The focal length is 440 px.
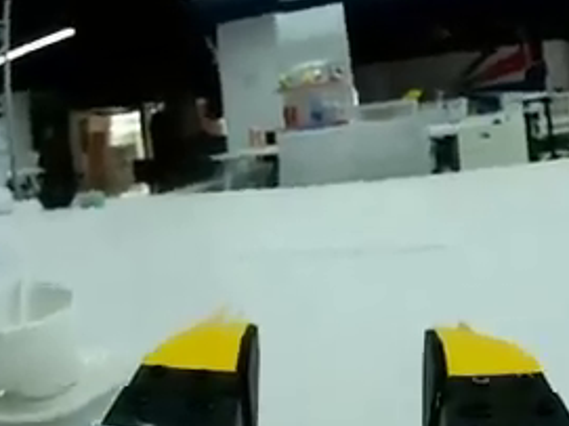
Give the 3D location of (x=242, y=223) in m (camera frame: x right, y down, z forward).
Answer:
(-0.079, 0.021, 0.836)

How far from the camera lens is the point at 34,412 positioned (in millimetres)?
229

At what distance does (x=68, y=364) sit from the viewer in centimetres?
26.3

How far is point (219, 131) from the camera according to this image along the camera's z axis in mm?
5392

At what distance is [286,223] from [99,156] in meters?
5.044

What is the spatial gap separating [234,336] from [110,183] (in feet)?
18.391

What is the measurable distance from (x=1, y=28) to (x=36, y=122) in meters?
3.030

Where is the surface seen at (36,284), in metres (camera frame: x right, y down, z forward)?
(-0.201, 0.067, 0.319)

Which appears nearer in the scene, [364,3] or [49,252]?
[49,252]

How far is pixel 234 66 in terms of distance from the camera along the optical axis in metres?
5.223

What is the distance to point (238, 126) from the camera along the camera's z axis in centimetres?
535.8

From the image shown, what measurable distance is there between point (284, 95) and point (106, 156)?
252.1cm

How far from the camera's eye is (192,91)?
5248mm

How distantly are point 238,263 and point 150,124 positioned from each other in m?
5.054

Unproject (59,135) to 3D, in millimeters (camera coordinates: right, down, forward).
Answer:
(-2893, -848, 5106)

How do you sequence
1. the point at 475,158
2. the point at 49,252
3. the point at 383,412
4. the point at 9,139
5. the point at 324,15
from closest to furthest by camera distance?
the point at 383,412
the point at 49,252
the point at 9,139
the point at 475,158
the point at 324,15

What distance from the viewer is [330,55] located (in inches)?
160.49

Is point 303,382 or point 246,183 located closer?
point 303,382

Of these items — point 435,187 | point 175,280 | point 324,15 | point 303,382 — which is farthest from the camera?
point 324,15

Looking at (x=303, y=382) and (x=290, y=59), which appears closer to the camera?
(x=303, y=382)

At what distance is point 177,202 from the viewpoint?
121.2 cm

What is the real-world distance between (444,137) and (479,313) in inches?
123.02

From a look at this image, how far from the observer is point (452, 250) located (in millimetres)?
500
